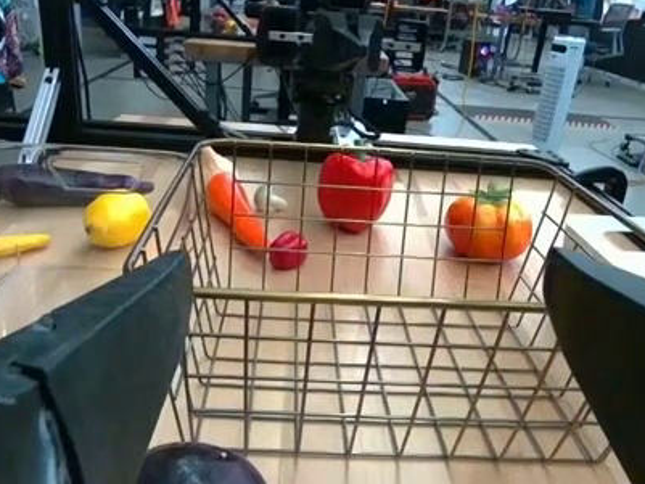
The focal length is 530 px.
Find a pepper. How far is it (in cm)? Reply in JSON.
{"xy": [354, 205], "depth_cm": 53.6}
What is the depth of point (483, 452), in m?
0.301
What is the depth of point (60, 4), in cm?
71.3
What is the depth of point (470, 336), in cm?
40.5
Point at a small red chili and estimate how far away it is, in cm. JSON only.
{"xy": [287, 256], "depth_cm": 47.0}
